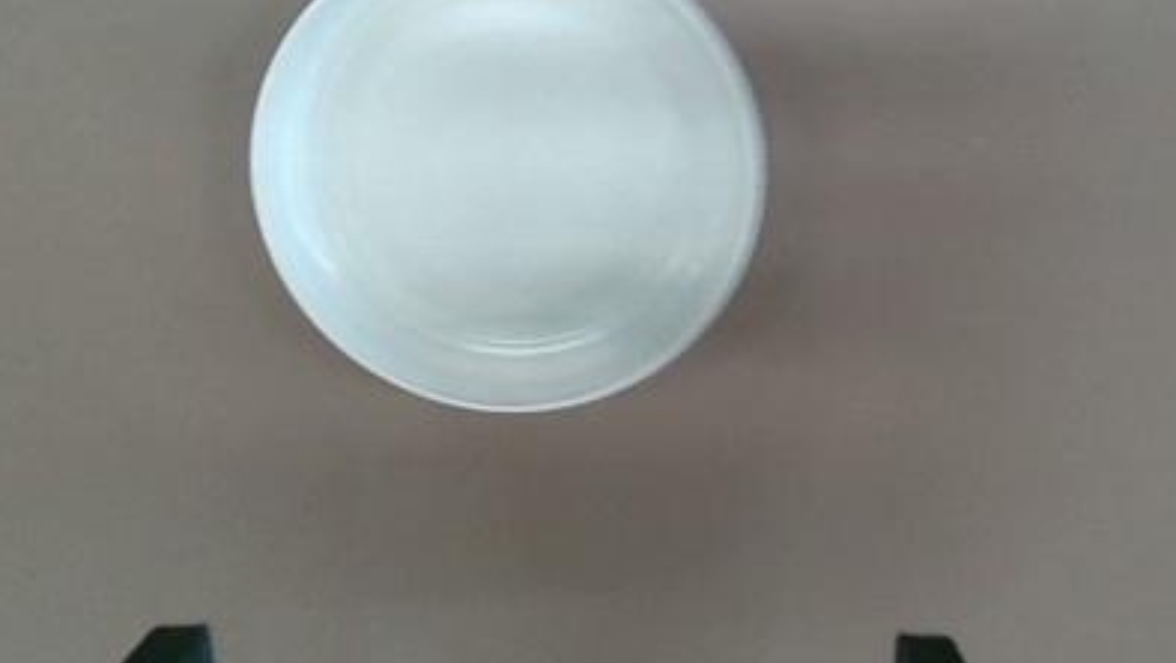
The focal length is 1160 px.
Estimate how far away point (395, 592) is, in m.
0.537
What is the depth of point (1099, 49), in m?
0.461
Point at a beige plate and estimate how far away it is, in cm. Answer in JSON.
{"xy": [511, 165], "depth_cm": 47.4}
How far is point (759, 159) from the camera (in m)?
0.450
